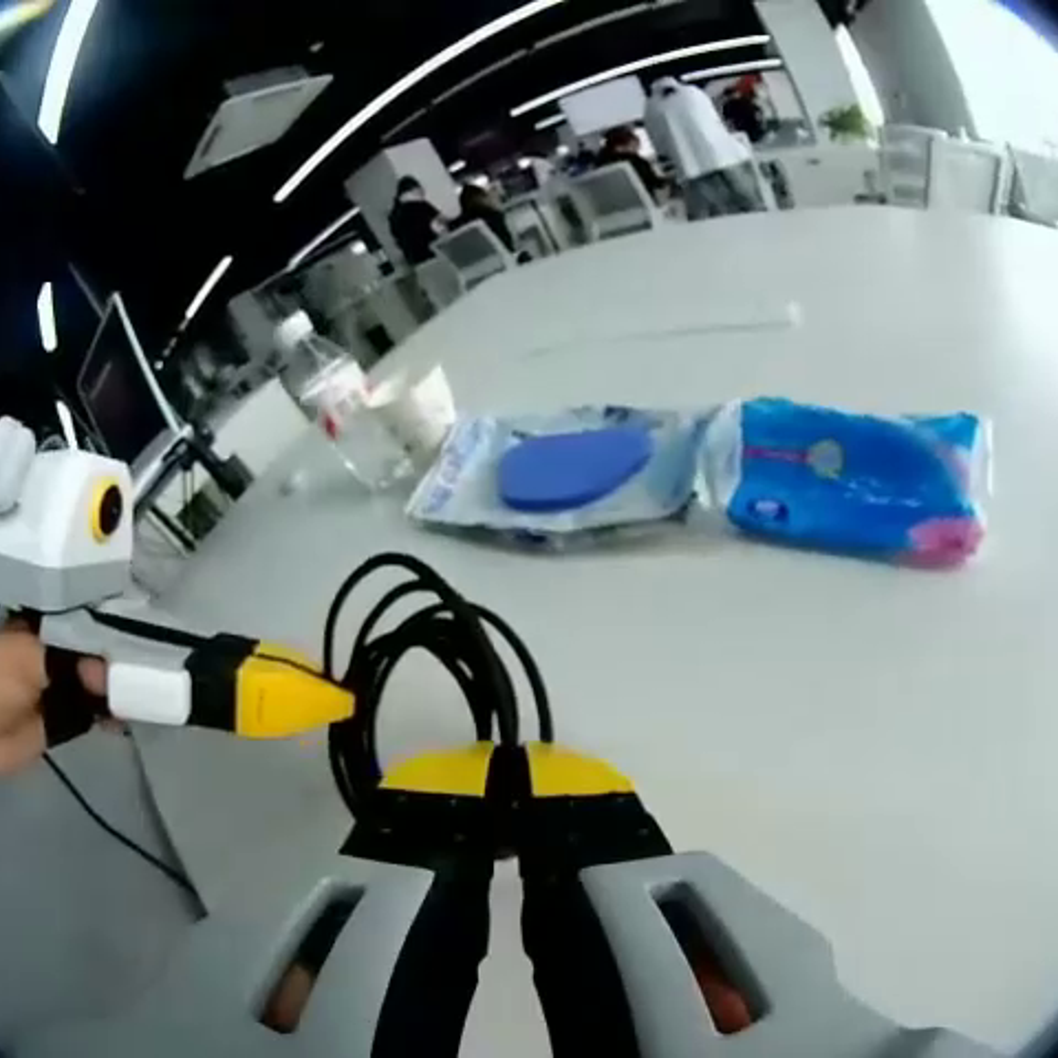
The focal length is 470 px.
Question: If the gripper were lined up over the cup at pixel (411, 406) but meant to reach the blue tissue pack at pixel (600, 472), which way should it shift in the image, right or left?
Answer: right

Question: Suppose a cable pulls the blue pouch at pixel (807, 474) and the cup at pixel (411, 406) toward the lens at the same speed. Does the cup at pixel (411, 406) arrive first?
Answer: no

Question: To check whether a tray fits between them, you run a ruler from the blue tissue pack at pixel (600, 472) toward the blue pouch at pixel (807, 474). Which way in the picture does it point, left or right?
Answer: right

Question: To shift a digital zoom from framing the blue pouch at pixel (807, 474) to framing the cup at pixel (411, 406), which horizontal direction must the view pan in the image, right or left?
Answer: left

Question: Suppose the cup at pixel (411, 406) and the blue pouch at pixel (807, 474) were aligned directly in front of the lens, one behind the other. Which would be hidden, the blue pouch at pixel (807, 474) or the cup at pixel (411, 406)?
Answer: the cup

